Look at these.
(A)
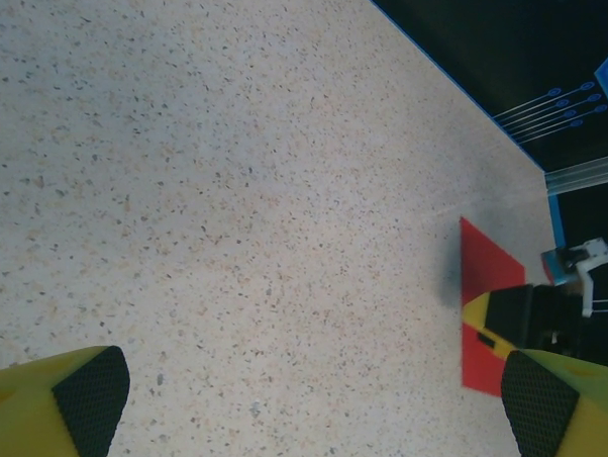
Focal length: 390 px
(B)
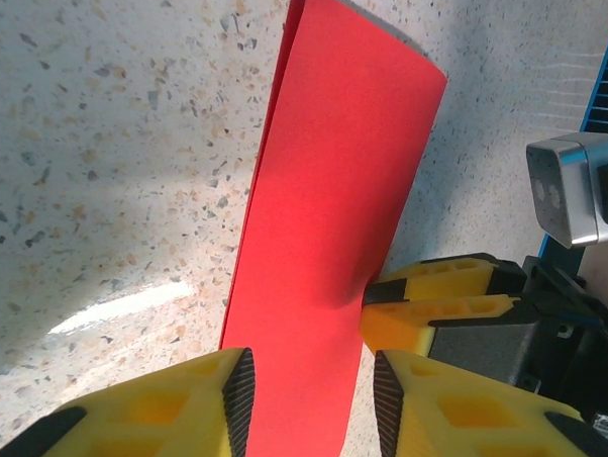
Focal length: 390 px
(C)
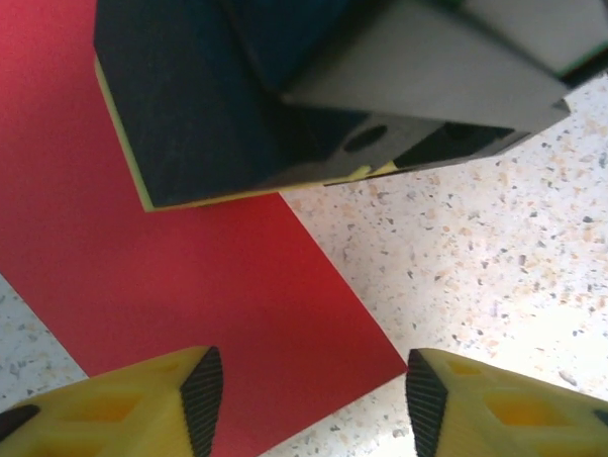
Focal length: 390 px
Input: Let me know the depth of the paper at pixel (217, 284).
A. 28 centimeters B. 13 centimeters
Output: B.
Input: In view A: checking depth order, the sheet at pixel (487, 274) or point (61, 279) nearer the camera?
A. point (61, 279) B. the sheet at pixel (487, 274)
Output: A.
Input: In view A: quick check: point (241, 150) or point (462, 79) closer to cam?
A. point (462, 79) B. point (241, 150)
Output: B.
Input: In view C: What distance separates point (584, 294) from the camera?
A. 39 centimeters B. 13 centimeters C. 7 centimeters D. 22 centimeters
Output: B.
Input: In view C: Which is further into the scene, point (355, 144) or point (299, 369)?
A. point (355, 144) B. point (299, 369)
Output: B.
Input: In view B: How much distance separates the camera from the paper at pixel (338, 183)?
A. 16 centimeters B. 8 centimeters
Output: A.
